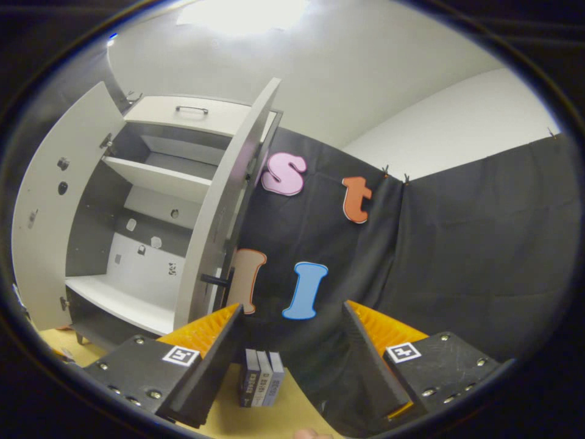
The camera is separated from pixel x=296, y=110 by 140.7 centimeters.
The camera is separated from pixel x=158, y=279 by 58.3 centimeters.
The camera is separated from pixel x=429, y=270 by 63.3 centimeters.
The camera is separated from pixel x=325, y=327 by 78.4 centimeters.
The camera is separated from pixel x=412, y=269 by 71.4 centimeters.
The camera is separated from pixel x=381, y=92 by 99.1 centimeters.
